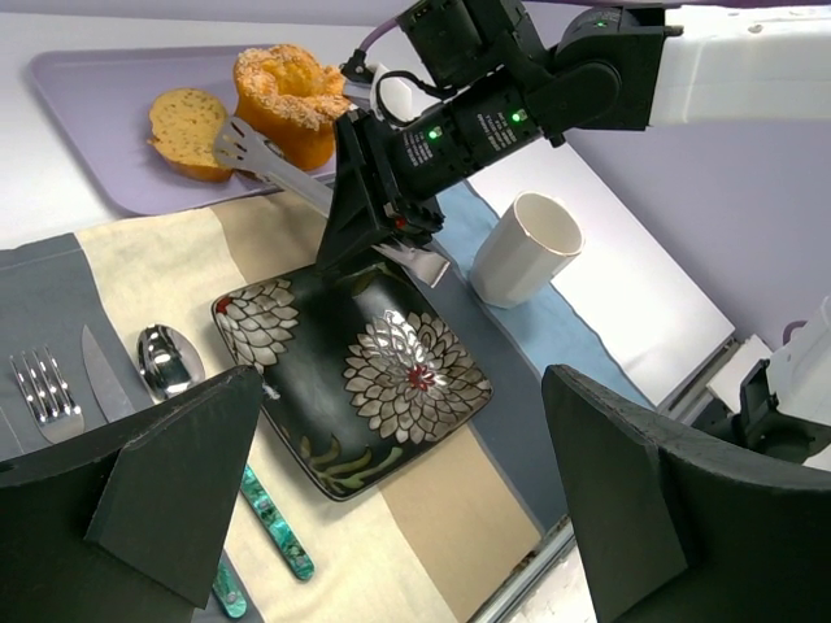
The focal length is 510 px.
What's the range from the camera to the black floral plate at (305, 390)? Use cm. A rough figure will do. Digits only.
41

In this picture, the striped placemat at (143, 260) is left of the gripper or right?
left

How much approach distance remains between the fingertips and the striped placemat at (143, 260)? Use cm. A rough figure will do. Digits only.
21

